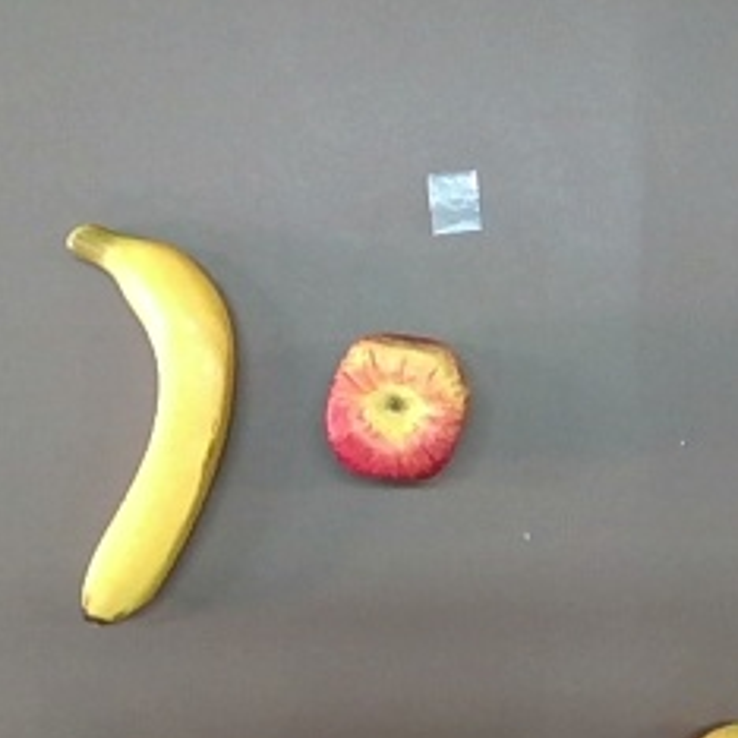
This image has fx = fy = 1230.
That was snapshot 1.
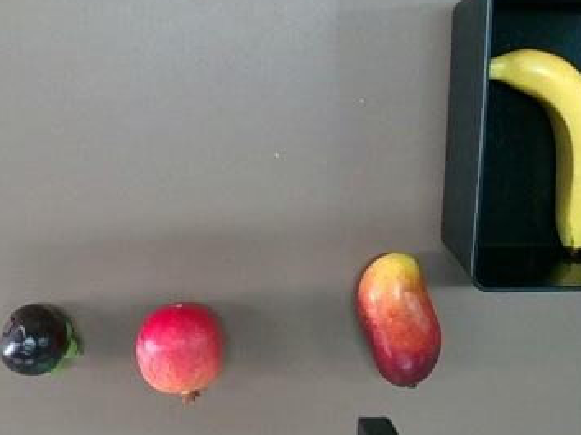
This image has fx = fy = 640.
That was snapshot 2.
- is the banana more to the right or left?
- Right.
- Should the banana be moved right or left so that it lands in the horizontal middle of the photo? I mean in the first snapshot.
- Right.
